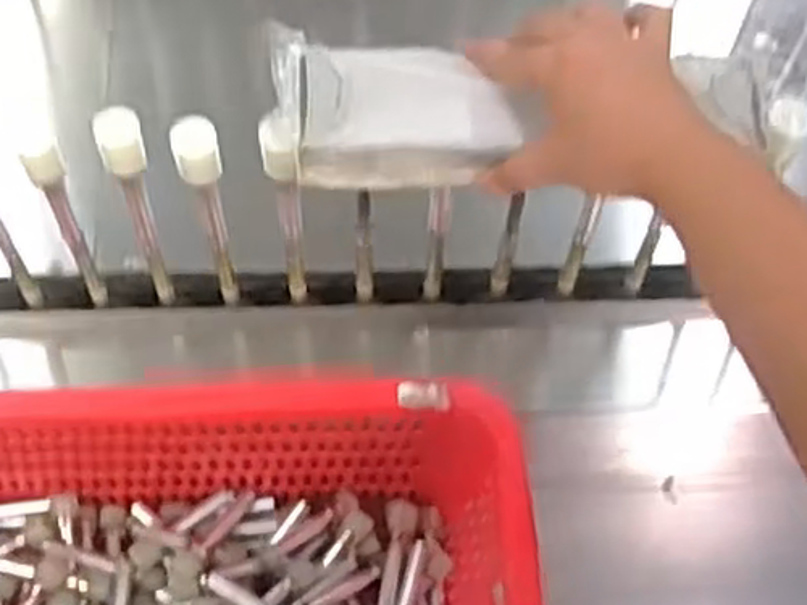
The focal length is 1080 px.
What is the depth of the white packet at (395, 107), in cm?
60.4
